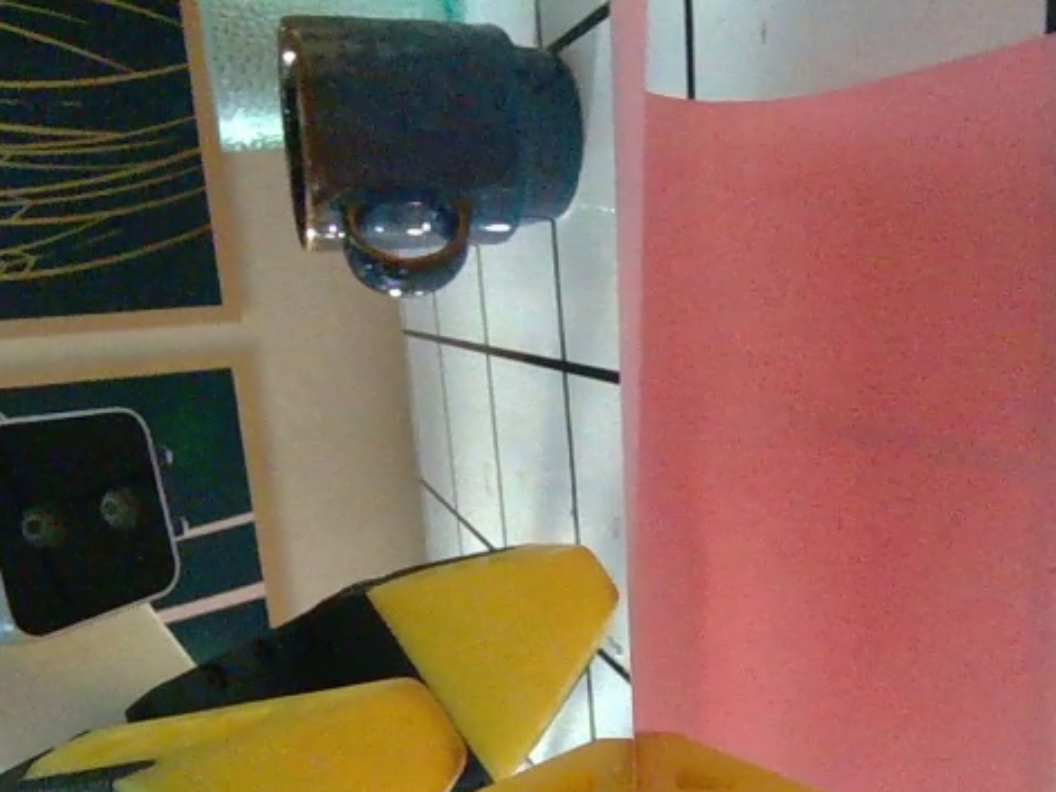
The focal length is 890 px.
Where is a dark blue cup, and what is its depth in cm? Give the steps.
Pixel: (431, 133)
Opposite edges: (430, 23), (430, 290)
Apparent span = 290 - 23 = 267 px
Real span: about 7.5 cm
Distance = focal length * real span / apparent span = 890 * 7.5 / 267 = 25.0 cm
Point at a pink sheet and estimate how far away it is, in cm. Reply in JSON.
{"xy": [855, 279], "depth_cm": 15.4}
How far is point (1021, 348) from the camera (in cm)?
12.7
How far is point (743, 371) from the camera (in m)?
0.18
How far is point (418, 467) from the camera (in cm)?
61.2
